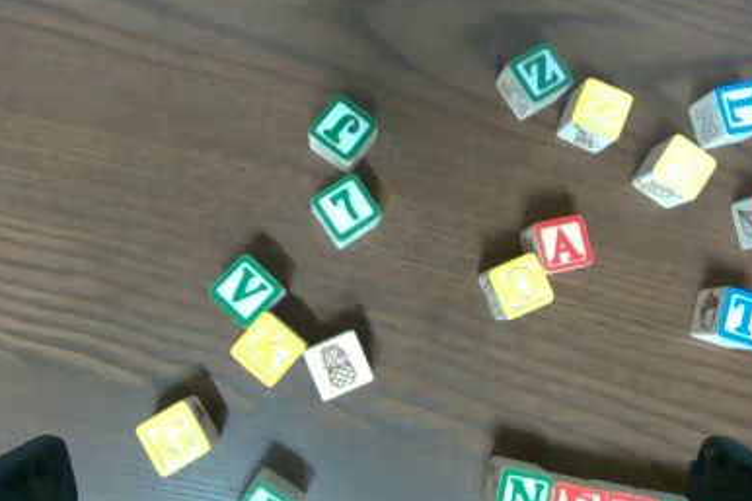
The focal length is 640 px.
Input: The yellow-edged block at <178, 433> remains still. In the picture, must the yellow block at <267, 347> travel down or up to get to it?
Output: Down
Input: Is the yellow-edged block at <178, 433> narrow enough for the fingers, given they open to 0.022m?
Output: No
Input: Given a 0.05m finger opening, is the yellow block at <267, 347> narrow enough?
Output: Yes
